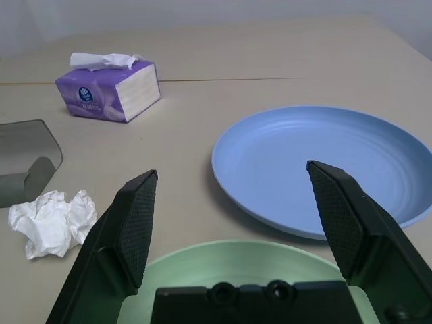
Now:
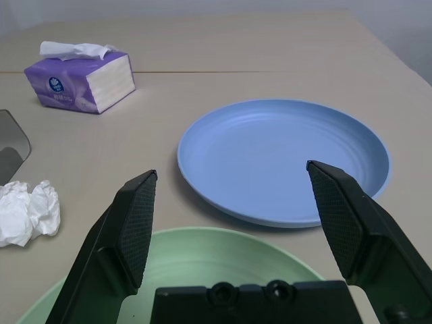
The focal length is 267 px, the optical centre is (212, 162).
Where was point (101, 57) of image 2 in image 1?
[129, 67]
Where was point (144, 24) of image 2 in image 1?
[164, 34]
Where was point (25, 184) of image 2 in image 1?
[62, 194]
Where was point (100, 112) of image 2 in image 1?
[127, 121]
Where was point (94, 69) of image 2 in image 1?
[123, 78]
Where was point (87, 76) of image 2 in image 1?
[116, 85]
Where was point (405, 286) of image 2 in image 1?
on the gripper
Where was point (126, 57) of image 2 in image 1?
[152, 66]
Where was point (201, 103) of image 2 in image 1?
[228, 111]
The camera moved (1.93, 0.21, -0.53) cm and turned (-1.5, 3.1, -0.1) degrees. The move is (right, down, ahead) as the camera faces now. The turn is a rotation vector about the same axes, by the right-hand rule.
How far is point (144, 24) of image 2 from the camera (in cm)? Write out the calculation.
Same point in image 1: (164, 34)
Lens distortion: small
Without the rotation = (164, 34) rotated by (1.5, -3.1, 0.1) degrees = (148, 24)
Shift in x = 148 - 144 = 4 px, too small to triangulate
Depth ≈ 92.8 cm
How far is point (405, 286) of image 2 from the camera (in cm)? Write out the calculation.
Same point in image 1: it moves with the camera, so can't triangulate
Depth ≈ 6.6 cm
